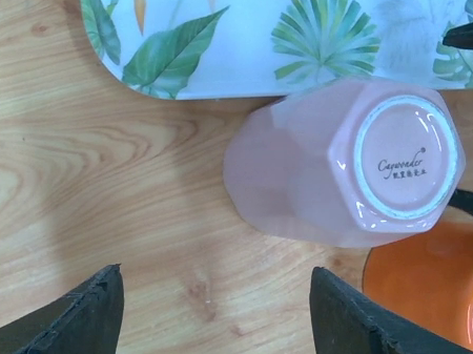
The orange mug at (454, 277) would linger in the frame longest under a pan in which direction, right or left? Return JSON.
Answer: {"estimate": "right"}
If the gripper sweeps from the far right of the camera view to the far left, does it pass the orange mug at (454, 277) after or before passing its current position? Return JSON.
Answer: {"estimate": "before"}
